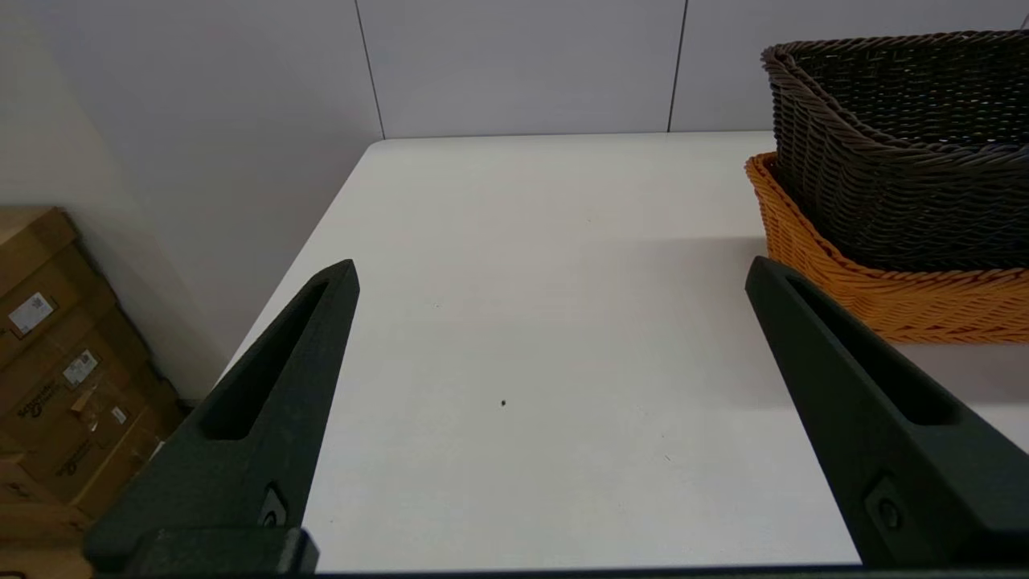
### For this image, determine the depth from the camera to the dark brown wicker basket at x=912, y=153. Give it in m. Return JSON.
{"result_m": 0.279}

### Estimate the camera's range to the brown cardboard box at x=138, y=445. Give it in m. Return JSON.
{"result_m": 1.185}

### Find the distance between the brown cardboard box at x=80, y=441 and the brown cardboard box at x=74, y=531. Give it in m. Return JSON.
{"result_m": 0.221}

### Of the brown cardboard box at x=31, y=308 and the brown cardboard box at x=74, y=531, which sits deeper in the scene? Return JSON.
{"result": "brown cardboard box at x=74, y=531"}

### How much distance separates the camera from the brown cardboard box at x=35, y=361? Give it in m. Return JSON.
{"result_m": 0.932}

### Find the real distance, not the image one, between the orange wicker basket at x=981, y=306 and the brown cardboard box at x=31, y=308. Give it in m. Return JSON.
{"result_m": 1.312}

